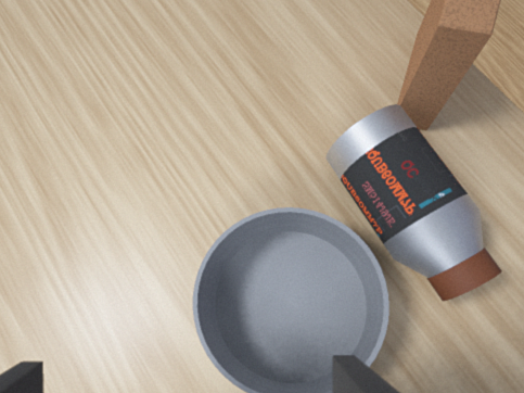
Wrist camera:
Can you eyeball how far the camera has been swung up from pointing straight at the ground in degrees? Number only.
18
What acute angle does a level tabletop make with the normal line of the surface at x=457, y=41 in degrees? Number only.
0
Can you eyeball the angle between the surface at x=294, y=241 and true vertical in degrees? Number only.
90
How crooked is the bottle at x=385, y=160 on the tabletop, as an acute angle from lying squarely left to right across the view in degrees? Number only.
60
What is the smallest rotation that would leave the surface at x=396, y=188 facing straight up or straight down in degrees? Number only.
25
